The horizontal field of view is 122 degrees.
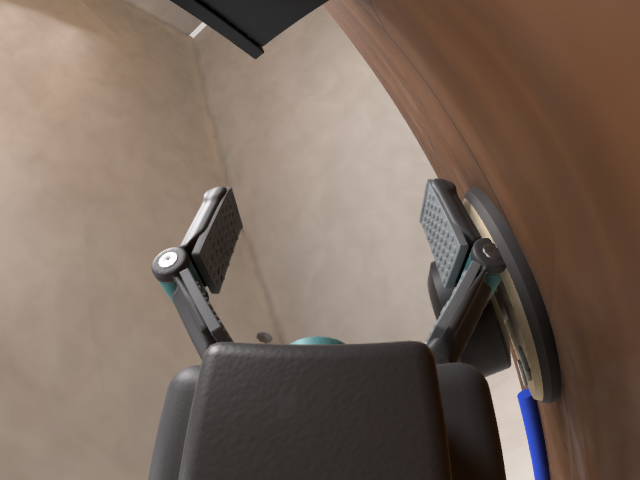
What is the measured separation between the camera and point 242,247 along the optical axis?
11.597 feet

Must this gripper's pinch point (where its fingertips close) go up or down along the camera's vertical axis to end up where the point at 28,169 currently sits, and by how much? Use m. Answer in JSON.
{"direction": "up", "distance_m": 0.534}

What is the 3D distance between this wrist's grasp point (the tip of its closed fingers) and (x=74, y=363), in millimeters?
2207

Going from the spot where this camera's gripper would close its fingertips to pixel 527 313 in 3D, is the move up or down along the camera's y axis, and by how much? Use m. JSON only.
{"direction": "down", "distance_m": 0.039}

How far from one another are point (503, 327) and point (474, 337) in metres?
0.015

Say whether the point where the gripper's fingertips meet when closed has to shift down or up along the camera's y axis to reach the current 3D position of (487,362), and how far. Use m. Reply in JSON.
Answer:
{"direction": "down", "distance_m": 0.067}

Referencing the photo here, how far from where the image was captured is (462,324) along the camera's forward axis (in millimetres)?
79

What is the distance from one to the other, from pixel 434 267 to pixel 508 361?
56mm

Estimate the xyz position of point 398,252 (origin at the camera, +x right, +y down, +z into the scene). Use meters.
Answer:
(0.756, 0.120, 2.817)

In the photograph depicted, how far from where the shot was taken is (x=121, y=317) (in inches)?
73.45

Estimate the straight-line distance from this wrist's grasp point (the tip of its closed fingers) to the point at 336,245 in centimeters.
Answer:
298.8

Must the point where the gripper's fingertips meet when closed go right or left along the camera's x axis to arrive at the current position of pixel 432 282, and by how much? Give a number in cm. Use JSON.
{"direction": "right", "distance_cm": 4.6}

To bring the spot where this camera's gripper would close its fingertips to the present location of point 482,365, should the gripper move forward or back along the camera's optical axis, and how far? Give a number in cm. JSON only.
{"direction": "back", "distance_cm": 2.8}

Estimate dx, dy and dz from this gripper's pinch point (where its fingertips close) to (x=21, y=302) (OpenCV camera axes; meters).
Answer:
(-1.921, 0.417, 1.072)

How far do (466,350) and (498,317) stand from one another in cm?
1.9

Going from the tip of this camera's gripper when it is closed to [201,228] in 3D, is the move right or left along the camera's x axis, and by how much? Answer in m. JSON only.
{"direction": "left", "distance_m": 0.050}

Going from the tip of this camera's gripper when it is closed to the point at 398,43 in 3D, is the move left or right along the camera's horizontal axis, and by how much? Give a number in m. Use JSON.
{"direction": "right", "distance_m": 0.027}

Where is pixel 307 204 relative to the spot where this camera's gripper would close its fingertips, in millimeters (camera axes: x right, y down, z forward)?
(-142, -377, 3156)

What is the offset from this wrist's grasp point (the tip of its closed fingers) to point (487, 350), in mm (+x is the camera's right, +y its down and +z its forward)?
(64, 61, -32)

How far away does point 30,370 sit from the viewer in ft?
3.568
